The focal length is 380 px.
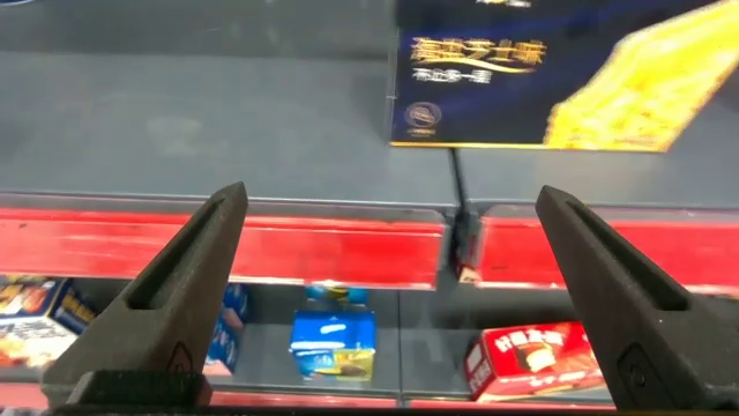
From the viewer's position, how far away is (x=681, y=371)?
6.6 cm

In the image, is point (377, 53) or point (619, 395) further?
point (377, 53)

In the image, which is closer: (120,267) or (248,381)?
(120,267)

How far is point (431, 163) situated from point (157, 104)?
0.18 meters

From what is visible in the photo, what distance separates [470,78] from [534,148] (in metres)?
0.07

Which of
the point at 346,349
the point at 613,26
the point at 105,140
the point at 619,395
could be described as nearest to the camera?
the point at 619,395

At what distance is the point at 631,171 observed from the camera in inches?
8.33

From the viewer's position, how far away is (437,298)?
1.962 ft

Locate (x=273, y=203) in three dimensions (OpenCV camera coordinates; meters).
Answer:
(-0.050, -0.002, 0.201)

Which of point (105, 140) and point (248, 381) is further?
point (248, 381)

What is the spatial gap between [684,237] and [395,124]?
16.3 centimetres

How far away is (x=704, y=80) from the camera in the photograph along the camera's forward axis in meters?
0.18

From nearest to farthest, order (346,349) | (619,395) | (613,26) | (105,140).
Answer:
1. (619,395)
2. (613,26)
3. (105,140)
4. (346,349)

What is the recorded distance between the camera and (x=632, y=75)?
18.4 cm

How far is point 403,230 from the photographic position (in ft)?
0.65

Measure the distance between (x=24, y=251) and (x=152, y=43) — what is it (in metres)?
0.18

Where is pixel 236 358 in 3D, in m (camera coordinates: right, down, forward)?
(-0.188, 0.216, 0.537)

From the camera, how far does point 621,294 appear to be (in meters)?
0.08

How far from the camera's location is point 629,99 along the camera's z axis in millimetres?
194

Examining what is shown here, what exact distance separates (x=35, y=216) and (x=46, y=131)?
6.9cm

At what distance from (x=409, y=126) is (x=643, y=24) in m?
0.12

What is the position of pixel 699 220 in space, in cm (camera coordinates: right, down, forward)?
(17.1, 0.6, 19.3)

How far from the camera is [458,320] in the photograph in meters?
0.58
